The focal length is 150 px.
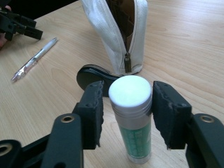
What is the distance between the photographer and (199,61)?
0.233m

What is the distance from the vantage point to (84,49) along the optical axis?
32.1 centimetres

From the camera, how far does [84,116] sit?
0.236ft

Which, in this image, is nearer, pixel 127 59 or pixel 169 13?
pixel 127 59

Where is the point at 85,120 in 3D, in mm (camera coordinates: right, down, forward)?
(-12, 17, 72)

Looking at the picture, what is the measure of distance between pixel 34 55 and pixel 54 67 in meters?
0.088

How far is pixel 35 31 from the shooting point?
1.233ft

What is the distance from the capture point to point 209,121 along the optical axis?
0.213ft

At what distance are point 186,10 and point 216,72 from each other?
0.218 m

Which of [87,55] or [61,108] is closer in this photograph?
[61,108]

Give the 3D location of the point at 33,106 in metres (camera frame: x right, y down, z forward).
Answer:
(-0.120, 0.034, 0.235)

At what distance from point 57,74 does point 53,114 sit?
88 mm

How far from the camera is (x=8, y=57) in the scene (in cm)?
36.5

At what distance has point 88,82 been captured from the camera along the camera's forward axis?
20.5 cm

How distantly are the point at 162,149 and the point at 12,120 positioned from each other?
20.6cm

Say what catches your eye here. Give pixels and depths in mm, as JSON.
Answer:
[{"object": "glue stick", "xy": [135, 121], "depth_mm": 88}]

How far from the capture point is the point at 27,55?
0.355 metres

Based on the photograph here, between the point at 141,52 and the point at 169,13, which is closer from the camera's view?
the point at 141,52
